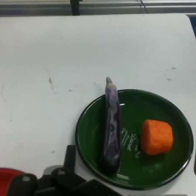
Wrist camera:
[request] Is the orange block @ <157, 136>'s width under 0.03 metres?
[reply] no
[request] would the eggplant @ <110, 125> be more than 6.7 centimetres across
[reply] no
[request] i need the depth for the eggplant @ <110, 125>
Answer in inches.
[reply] approximately 20.1 inches
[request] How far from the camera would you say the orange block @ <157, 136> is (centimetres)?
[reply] approximately 47.4 centimetres
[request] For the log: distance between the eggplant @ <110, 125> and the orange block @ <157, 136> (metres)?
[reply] approximately 0.089 metres
